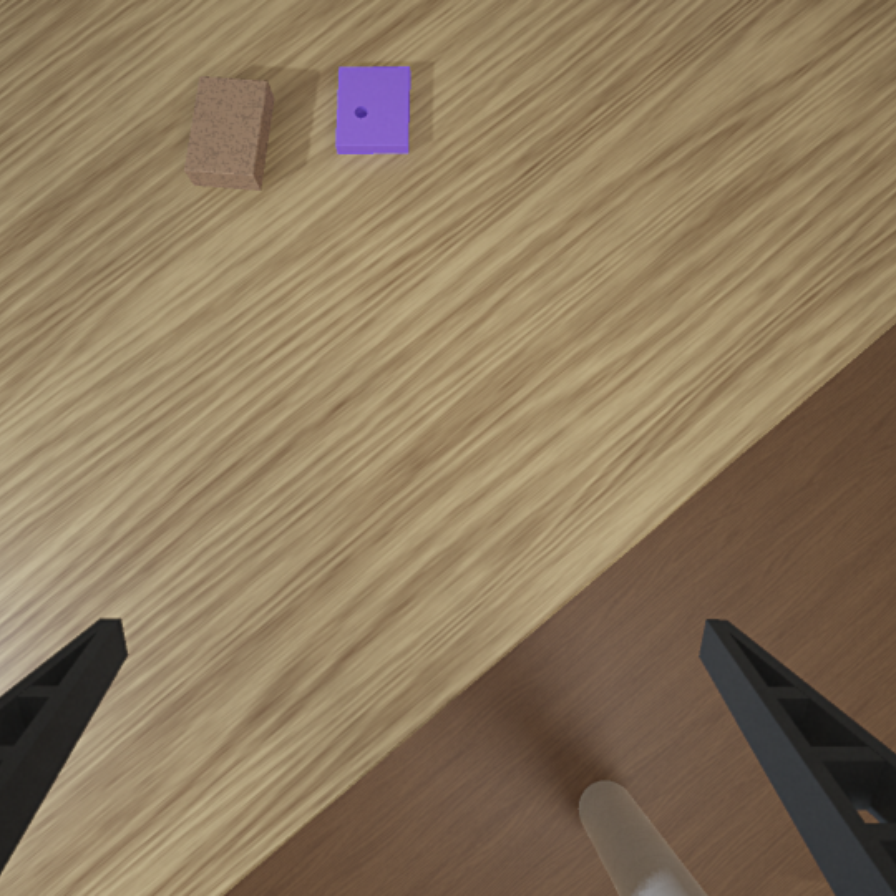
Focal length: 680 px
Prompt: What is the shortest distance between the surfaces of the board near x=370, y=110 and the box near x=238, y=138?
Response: approx. 1.9 inches

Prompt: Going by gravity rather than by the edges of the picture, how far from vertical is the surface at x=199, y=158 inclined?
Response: approx. 90°

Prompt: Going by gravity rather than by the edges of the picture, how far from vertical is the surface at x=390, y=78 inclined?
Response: approx. 90°

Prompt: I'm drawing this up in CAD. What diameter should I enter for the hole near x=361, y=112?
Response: approx. 0.4 inches

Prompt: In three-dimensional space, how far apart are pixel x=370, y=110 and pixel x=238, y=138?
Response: approx. 3.7 inches

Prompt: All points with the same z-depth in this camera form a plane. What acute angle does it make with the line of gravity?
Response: approx. 81°

